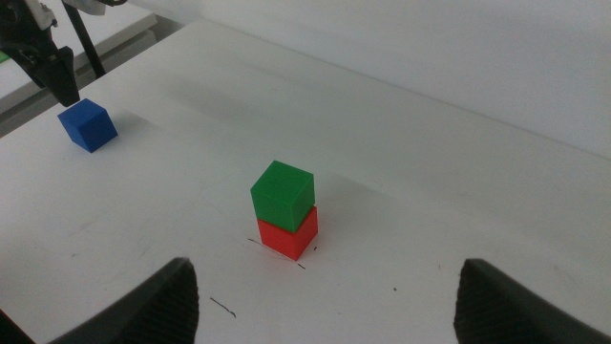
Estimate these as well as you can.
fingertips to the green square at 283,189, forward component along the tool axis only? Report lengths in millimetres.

approx. 320 mm

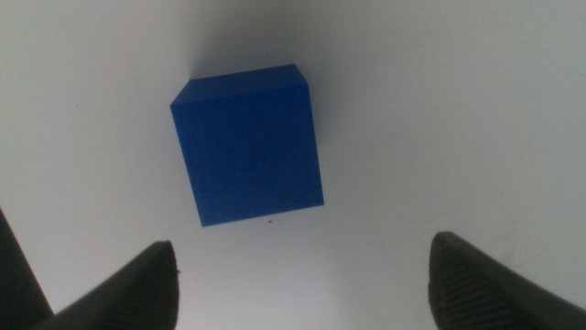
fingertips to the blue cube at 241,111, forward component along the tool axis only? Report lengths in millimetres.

approx. 43 mm

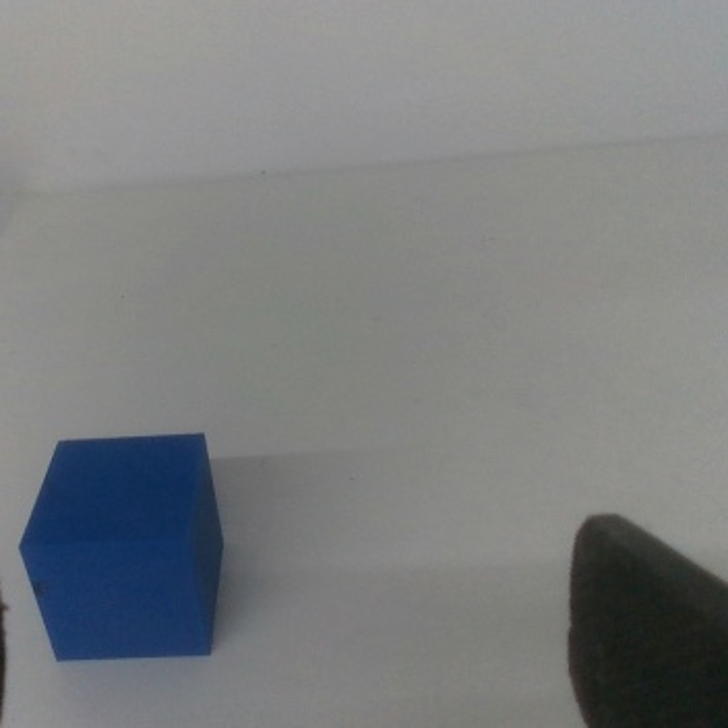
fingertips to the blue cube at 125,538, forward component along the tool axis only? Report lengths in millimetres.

approx. 117 mm

